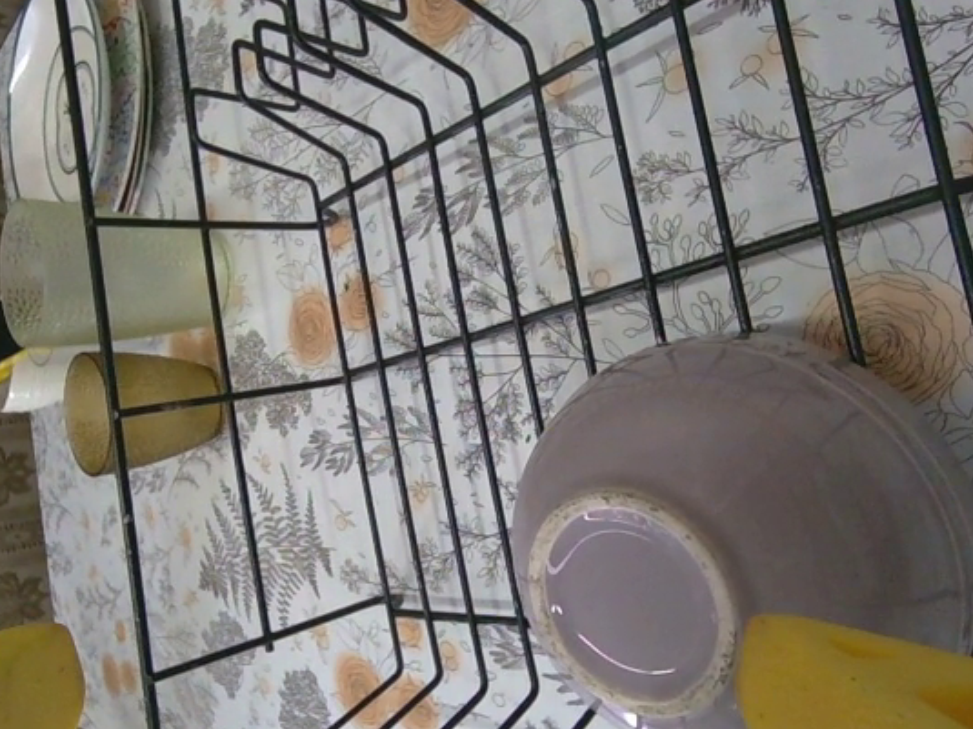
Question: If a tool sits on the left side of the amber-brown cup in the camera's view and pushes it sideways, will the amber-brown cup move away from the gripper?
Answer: No.

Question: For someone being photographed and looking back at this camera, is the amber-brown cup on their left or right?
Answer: Right.

